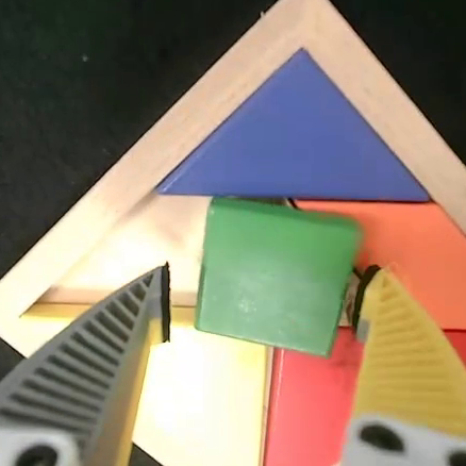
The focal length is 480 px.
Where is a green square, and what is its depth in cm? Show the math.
Location: (277, 275)
Endpoints: (202, 260), (345, 289)
Size in pixels = √((345 − 202)² + (289 − 260)²) = 146 px
True size ≈ 4.1 cm
Depth = focal length × true size ÷ size in pixels = 480 × 4.1 ÷ 146 = 13.5 cm
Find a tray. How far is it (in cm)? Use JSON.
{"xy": [120, 190], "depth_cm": 14.0}
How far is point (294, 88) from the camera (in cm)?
12.6
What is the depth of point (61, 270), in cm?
15.0
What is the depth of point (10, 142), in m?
0.14
